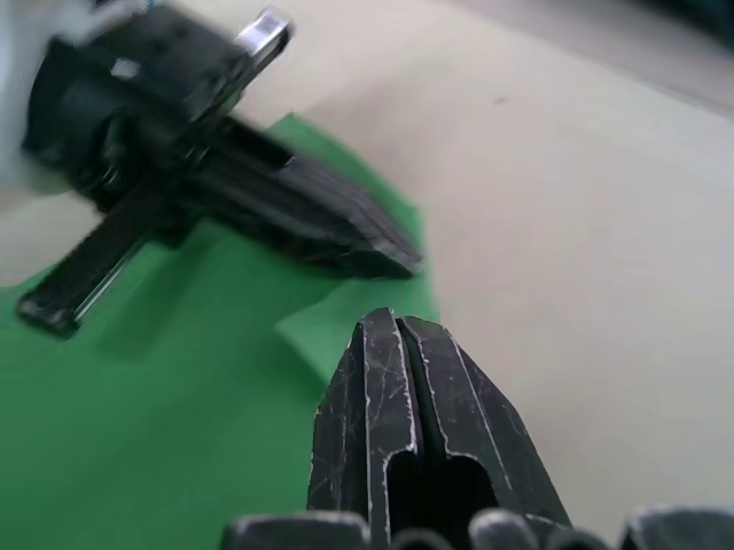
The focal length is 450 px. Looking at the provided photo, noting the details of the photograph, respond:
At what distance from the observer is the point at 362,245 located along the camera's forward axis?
0.13 m

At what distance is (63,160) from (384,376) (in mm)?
110

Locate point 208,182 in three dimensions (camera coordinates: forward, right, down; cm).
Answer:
(12.7, -4.5, -2.5)

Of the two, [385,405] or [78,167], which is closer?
[385,405]

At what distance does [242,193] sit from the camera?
0.13m

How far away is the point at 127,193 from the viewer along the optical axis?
12.8 centimetres

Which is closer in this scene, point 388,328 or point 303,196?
point 388,328

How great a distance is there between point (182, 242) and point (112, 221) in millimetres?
27

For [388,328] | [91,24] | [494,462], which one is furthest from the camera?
[91,24]

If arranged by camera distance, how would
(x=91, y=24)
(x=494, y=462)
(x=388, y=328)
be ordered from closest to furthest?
(x=494, y=462) < (x=388, y=328) < (x=91, y=24)

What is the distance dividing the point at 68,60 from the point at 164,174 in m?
0.04

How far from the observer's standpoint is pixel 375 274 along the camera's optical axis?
0.14 meters

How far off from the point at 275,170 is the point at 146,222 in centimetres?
4.0

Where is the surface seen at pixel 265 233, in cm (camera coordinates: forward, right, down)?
(13.1, -3.0, -1.1)

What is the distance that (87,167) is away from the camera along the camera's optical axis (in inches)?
4.72

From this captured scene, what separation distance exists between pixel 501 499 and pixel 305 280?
0.11 metres

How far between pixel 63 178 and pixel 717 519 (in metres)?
0.16

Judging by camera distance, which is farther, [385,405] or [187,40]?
[187,40]

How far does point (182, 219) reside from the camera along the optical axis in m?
0.14

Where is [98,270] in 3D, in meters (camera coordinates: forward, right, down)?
(0.117, -0.071, 0.000)

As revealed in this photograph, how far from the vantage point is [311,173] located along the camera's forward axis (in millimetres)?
137

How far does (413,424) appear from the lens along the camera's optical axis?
61mm

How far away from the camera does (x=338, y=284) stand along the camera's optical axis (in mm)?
146
